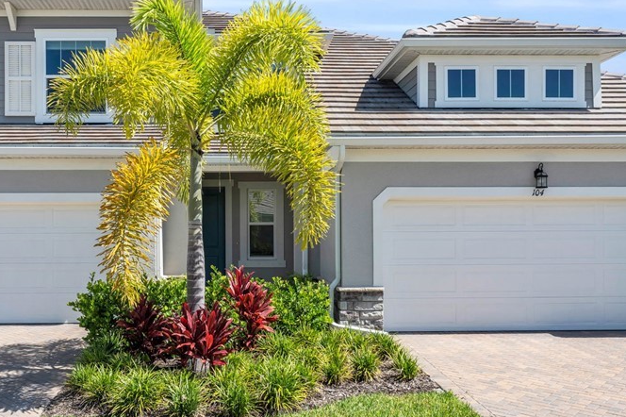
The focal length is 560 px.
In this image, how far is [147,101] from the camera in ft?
21.1

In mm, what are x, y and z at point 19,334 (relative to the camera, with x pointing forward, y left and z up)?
(9310, 5226, -2238)

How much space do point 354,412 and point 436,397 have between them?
1131 mm

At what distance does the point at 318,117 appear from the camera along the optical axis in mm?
7417

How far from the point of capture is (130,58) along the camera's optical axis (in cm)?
634

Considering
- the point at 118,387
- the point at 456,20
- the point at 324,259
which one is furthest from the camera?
the point at 456,20

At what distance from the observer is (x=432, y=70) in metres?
11.7

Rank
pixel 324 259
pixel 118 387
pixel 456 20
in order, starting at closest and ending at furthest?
pixel 118 387, pixel 324 259, pixel 456 20

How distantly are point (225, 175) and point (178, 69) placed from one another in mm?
5522

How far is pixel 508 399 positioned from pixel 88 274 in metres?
7.55

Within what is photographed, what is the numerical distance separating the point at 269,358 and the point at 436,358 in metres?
2.75

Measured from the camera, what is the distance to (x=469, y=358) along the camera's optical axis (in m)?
8.61

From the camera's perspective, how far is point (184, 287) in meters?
8.95

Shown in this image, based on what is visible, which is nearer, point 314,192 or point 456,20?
point 314,192

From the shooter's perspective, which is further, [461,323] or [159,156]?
[461,323]

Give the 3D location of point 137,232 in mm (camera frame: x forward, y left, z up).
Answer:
(6095, 1985, -269)

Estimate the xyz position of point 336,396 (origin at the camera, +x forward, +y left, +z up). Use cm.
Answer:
(662, -26, -224)

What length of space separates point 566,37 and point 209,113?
26.4 ft

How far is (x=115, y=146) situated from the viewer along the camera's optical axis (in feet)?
32.7

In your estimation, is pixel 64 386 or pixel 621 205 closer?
pixel 64 386

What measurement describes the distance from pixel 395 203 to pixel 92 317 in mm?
5588

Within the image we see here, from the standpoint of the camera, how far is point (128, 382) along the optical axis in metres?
5.84

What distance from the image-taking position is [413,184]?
33.7ft
